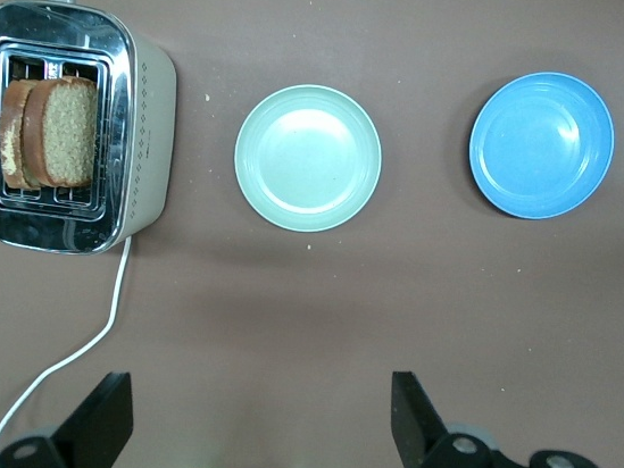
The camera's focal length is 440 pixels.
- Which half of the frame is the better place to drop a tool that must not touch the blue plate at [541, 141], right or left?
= left
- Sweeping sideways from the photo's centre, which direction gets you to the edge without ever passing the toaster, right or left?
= right
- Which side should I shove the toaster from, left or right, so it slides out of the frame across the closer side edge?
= right
